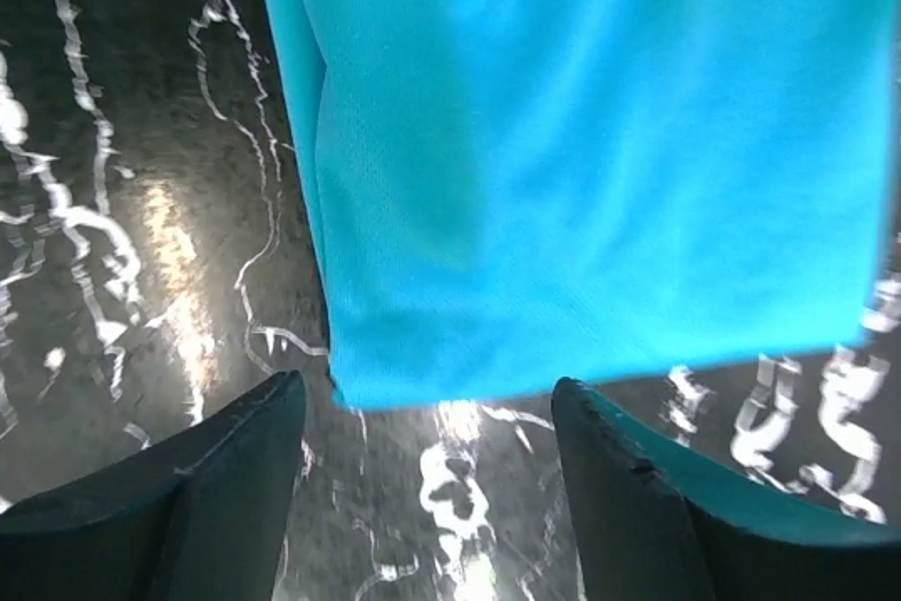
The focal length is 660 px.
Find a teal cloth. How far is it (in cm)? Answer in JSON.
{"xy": [597, 131], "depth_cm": 19.2}
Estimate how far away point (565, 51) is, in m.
0.186
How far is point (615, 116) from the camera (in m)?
0.192
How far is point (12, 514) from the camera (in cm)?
7.1
